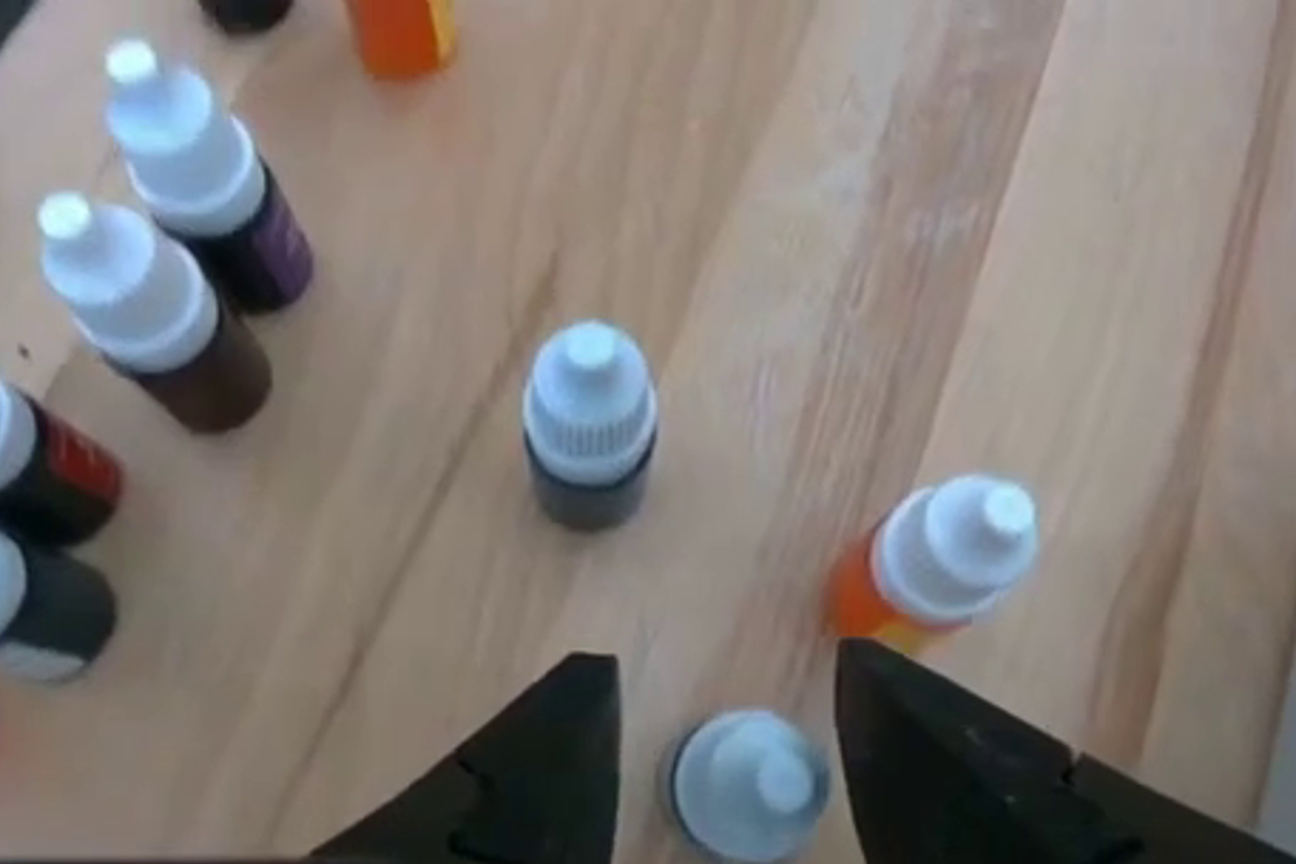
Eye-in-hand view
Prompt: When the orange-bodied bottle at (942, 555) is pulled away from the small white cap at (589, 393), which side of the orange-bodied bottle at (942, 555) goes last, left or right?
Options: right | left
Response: left

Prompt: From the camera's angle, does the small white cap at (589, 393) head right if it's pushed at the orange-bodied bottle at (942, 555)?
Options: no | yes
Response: yes

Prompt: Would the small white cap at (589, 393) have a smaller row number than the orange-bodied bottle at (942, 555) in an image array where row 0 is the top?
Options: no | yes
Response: yes

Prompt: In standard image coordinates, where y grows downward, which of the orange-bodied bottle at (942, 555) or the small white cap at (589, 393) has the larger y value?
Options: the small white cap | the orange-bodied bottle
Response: the orange-bodied bottle

